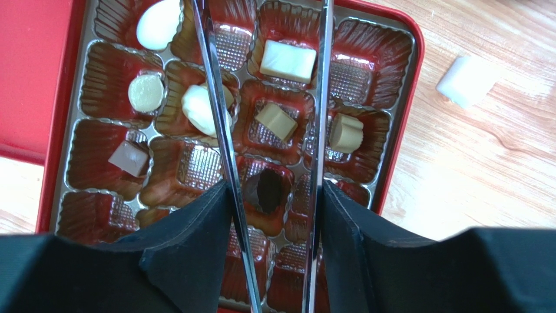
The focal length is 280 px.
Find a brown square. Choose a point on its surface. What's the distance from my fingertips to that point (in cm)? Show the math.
Where the fingertips would meet: pixel (273, 187), depth: about 14.9 cm
Brown square: pixel (128, 158), depth: about 17.1 cm
Ahead = object depth - fingertip depth = 17.1 - 14.9 = 2.2 cm
Right of the fingertips: about -8.9 cm
Down from the fingertips: about -1.5 cm
Distance = sqrt(ahead^2 + right^2 + down^2) = sqrt(2.2^2 + (-8.9)^2 + (-1.5)^2) = 9.3 cm
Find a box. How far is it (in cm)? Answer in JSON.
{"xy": [398, 130], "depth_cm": 14.9}
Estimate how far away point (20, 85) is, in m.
0.204
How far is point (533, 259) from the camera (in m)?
0.032
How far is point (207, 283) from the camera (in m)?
0.097
